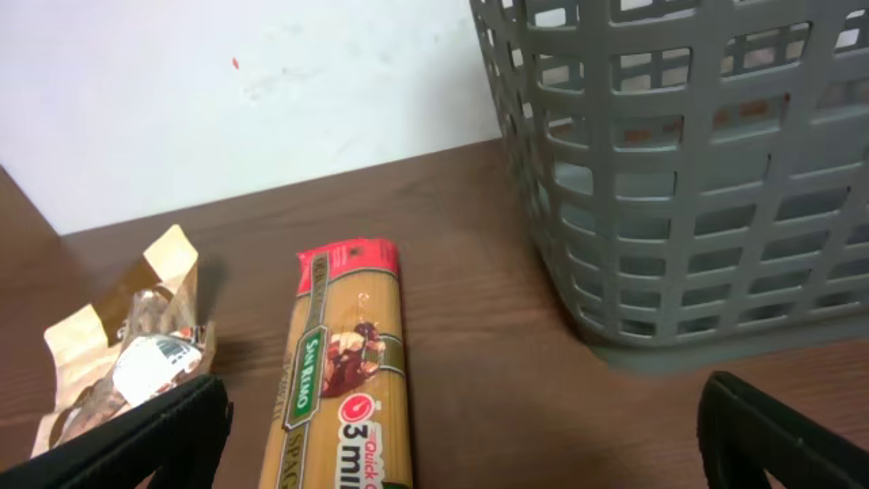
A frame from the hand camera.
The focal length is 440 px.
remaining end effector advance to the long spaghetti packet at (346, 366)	5.6 inches.
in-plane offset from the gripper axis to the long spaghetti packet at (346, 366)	Left 2.2 inches, then down 4.6 inches.
